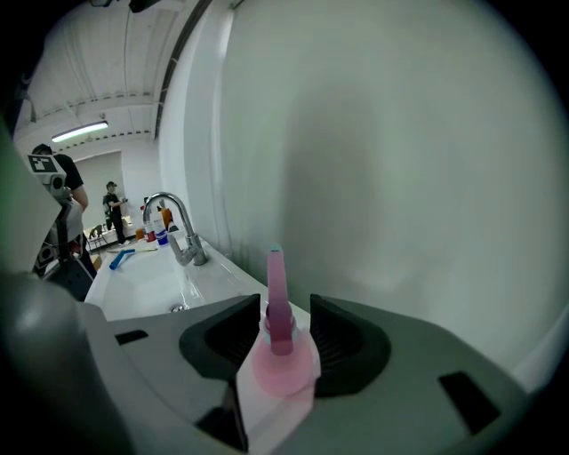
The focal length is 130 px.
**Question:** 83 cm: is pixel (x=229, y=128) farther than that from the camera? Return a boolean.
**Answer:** False

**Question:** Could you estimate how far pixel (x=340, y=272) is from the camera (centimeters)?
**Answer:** Approximately 34.9 cm.

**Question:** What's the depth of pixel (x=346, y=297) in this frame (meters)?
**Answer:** I'd say 0.351 m.

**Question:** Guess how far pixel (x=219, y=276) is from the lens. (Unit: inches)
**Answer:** Its depth is about 14.4 in.

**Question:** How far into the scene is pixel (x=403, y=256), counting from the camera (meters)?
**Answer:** Its depth is about 0.231 m.

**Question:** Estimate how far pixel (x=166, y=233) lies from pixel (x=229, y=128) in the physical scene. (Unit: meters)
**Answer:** Somewhere around 0.626 m.

